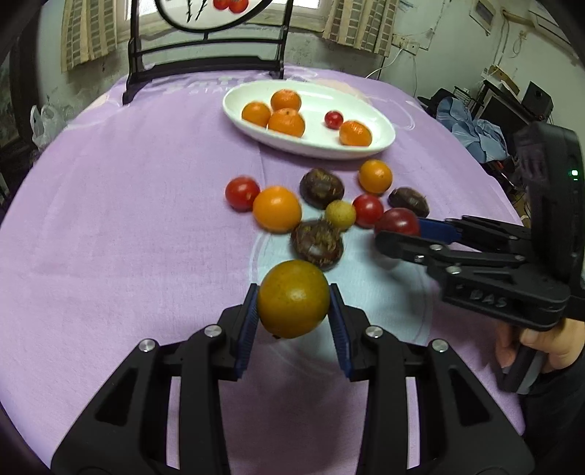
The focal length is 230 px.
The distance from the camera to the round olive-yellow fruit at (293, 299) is 3.8 inches.
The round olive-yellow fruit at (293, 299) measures 1.5 inches across.
